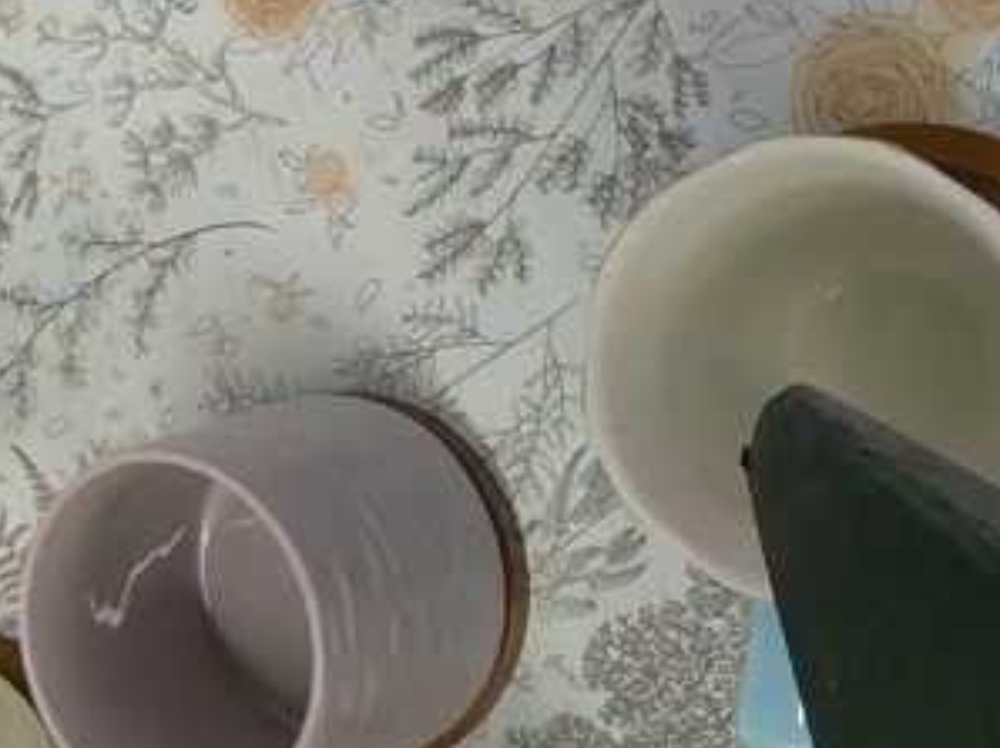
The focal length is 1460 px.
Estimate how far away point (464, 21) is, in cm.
42.2
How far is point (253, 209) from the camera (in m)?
0.451
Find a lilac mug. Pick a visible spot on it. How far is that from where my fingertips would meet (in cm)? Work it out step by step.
Where the fingertips would meet: pixel (338, 420), depth ≈ 14.9 cm
Lilac mug: pixel (239, 612), depth ≈ 43.2 cm
Ahead = object depth - fingertip depth = 43.2 - 14.9 = 28.3 cm
Right of the fingertips ≈ -3.1 cm
Down from the fingertips ≈ 9.2 cm
Straight-line distance = sqrt(ahead^2 + right^2 + down^2) = sqrt(28.3^2 + (-3.1)^2 + 9.2^2) = 29.9 cm
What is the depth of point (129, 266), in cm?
47.2
